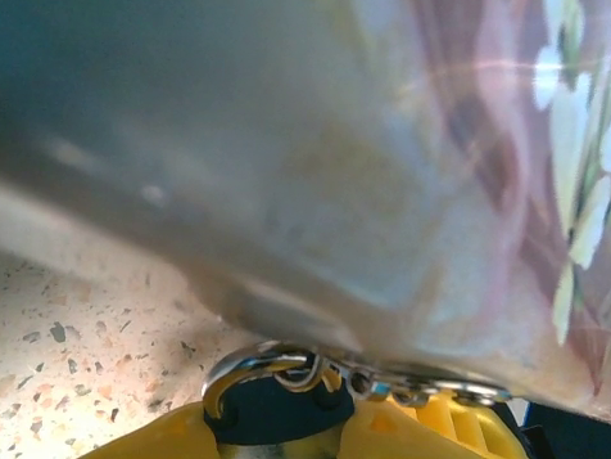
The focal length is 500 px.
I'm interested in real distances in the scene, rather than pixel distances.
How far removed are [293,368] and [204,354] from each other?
0.07m

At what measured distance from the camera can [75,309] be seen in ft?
0.36

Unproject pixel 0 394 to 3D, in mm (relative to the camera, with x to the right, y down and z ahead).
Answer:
(-64, 34, 99)

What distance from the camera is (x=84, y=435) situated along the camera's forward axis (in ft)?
0.38

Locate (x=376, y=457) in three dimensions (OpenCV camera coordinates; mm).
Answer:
(10, 32, 69)

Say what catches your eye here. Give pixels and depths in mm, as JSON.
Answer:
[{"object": "padlock", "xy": [279, 417], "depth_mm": 84}]

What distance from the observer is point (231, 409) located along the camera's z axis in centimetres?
8.3

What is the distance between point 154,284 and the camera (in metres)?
0.13

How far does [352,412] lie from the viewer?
8.4 cm

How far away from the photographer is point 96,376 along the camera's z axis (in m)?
0.12

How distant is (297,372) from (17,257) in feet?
0.20

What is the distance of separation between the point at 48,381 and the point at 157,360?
3.0 cm

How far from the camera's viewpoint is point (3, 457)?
0.10 m

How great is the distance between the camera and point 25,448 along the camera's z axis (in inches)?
4.16
